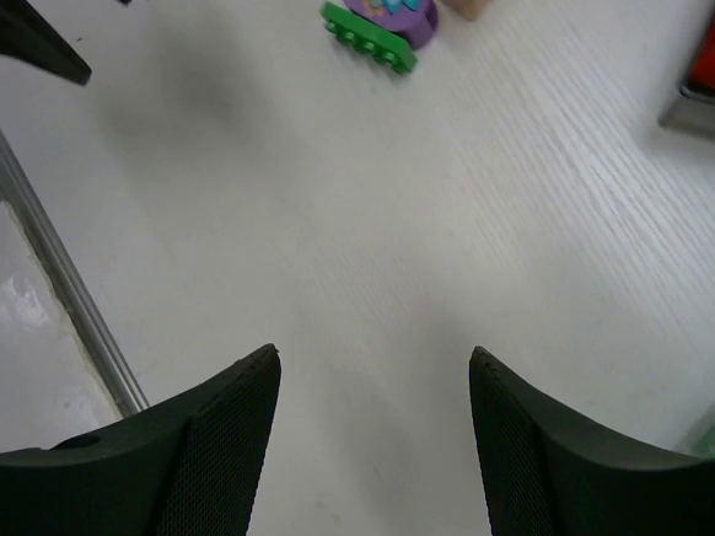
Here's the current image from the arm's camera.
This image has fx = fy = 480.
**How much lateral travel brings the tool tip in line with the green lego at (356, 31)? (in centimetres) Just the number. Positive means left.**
+1.9

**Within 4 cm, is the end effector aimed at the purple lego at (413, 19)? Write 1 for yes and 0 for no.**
1

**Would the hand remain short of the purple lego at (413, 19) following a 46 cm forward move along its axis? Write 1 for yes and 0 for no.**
0

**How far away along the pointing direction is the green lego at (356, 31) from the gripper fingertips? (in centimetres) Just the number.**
24.7

